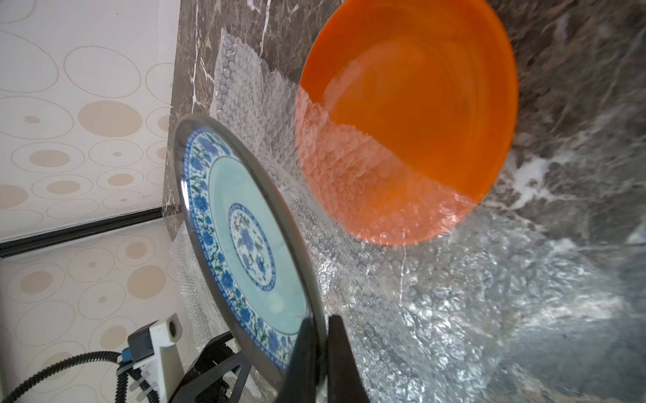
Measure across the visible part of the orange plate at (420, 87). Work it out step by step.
True span: about 14.7 cm
Opposite edges: (296, 122), (515, 122)
Span in the image = 515 - 296 = 219 px
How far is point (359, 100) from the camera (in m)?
0.165
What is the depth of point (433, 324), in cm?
17.0
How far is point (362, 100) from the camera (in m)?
0.163
